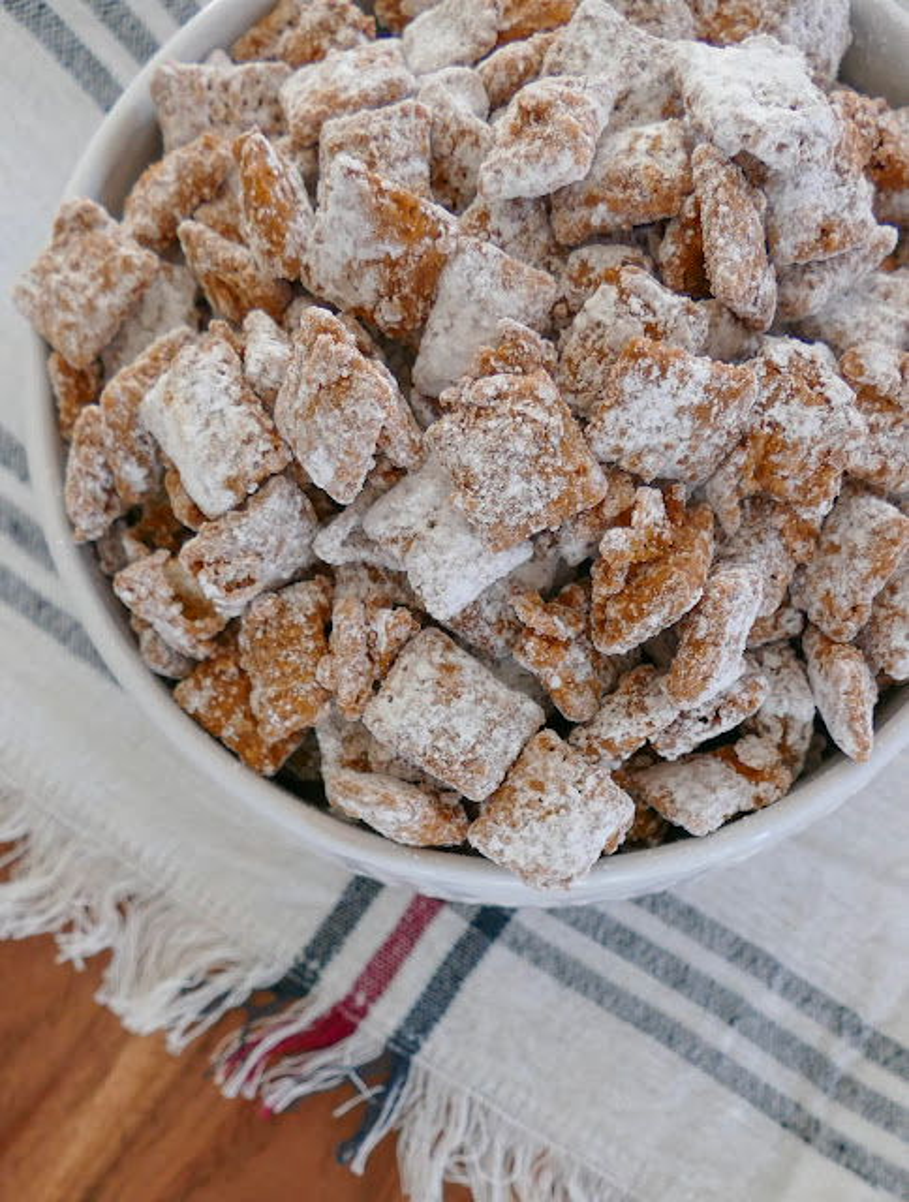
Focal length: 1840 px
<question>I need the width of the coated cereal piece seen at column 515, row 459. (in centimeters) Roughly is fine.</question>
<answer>Somewhere near 2 cm.</answer>
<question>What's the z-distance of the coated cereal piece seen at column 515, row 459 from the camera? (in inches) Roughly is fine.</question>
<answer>It's 10 in away.</answer>
